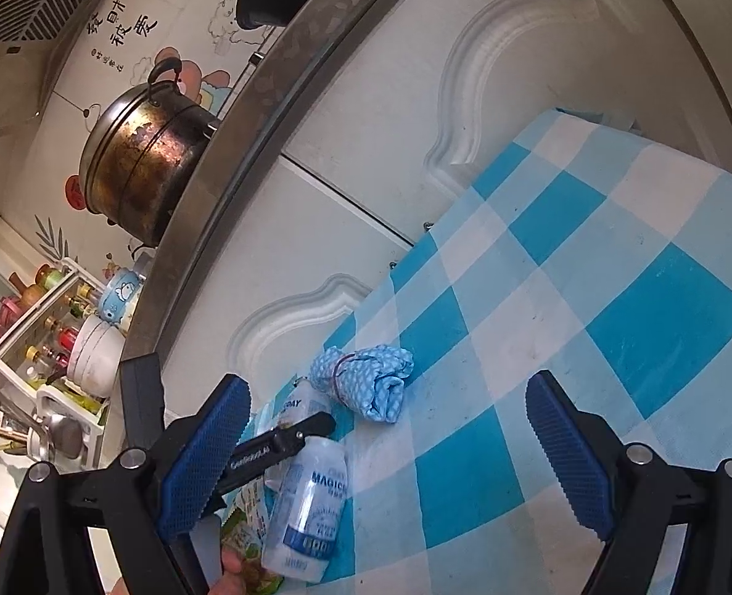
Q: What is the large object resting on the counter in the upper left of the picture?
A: A metal cooking pot
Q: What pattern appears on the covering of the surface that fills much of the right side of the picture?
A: The covering has a checked pattern of blue and white squares.
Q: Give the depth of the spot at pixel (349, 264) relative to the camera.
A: 379 millimeters
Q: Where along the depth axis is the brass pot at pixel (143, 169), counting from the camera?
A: 469 millimeters
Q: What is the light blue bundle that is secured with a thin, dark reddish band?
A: It is a rolled-up cloth.
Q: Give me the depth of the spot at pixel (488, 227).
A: 261 millimeters
